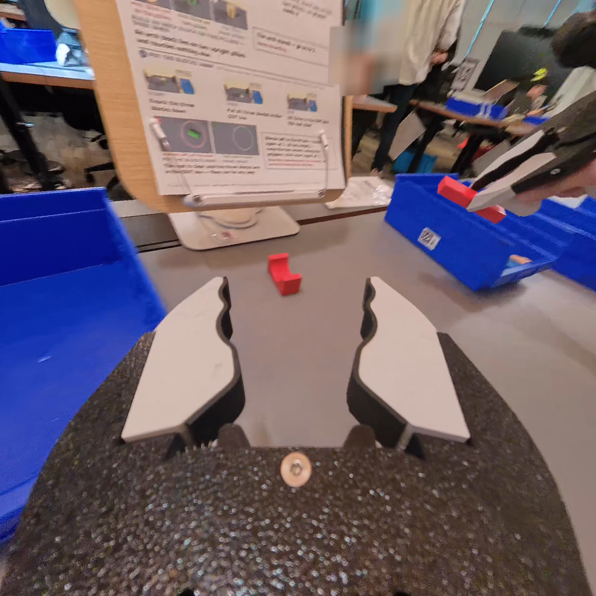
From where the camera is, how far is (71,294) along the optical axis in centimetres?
31.0

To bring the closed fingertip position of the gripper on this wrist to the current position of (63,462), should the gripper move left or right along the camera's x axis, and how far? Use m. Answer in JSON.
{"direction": "left", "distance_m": 0.050}

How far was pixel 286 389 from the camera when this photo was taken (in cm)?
27.3

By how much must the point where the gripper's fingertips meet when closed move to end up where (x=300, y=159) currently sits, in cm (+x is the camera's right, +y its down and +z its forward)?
(0.4, -20.2, 24.0)

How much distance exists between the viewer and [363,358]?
7.8 cm

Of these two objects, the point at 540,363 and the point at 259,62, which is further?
the point at 540,363

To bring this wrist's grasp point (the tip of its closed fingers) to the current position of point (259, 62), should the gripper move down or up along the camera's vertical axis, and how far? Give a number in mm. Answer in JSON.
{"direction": "up", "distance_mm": 295}

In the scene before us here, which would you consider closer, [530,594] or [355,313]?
[530,594]

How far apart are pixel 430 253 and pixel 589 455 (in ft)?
1.191

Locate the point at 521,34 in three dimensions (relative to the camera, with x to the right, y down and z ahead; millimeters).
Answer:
(4116, -4846, 4595)

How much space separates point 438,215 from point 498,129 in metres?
3.737

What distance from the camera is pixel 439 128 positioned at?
291.7cm

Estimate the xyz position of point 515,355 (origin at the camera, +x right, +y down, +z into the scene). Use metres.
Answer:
(0.319, 0.084, 0.367)

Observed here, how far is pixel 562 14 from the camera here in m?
4.172

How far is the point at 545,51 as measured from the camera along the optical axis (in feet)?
13.340

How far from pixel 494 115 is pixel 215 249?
13.212 ft

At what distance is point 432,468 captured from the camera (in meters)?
0.053

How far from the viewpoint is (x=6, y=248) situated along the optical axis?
28.2cm

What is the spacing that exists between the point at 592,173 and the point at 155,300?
42.5 cm

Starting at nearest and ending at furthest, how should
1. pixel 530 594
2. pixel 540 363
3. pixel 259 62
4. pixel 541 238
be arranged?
pixel 530 594 → pixel 259 62 → pixel 540 363 → pixel 541 238

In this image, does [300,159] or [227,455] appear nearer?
[227,455]

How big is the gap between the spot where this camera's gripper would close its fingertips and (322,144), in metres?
0.347

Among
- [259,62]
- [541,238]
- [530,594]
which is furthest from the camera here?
[541,238]

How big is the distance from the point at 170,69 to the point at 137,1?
2.23 inches

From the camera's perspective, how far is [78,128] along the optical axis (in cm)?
152.4

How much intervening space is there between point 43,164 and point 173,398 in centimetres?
166.4

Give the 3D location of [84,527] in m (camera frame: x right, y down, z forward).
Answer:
(-0.038, 0.041, 0.044)
